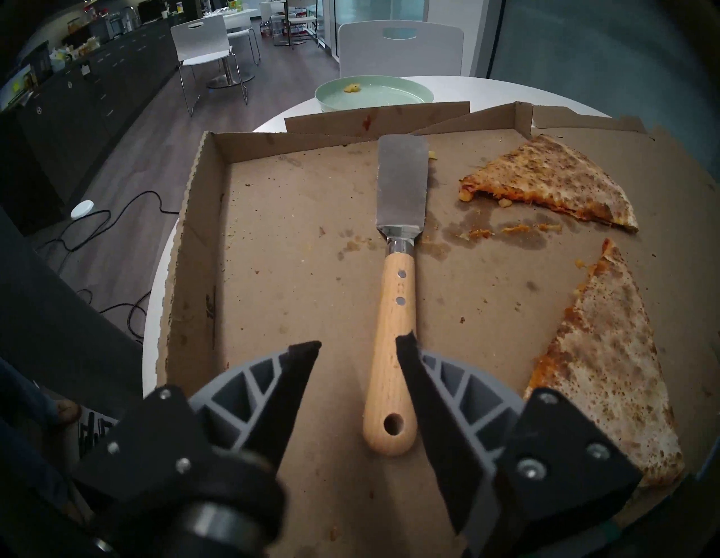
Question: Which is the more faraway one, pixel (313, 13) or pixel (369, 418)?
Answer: pixel (313, 13)

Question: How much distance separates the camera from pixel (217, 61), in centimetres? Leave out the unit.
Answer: 348.2

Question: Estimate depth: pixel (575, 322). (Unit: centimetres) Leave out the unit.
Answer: 16.3

